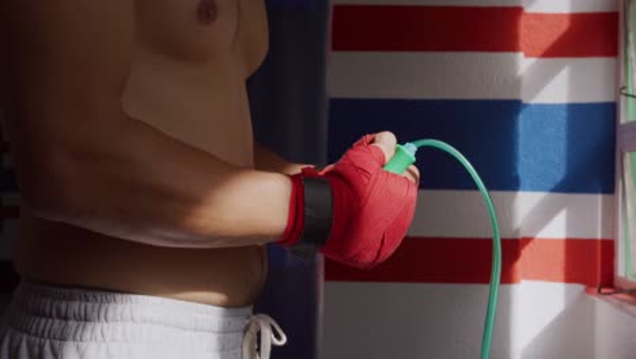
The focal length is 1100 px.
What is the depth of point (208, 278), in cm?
112.1
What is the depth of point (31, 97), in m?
0.982
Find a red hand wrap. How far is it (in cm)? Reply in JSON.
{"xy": [359, 207], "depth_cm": 107.4}
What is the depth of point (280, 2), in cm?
140.0
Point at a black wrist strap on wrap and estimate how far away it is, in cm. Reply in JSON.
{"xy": [314, 218], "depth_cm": 106.3}
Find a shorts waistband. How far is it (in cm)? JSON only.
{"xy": [121, 318], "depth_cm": 106.3}
